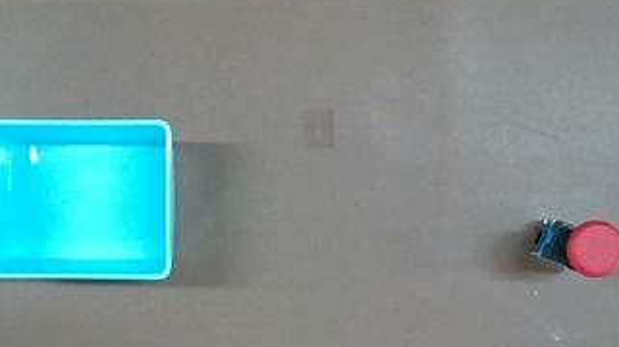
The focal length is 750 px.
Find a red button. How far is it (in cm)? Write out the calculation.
Position in the image: (596, 243)
Edges: (596, 220), (596, 276)
Size in the image = 276 − 220 = 56 px
Physical size ≈ 3.7 cm
Depth = focal length × physical size / size in the image = 750 × 3.7 / 56 = 49.6 cm
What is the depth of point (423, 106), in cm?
57.2
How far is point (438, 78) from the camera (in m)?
0.57
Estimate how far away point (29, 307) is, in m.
0.59
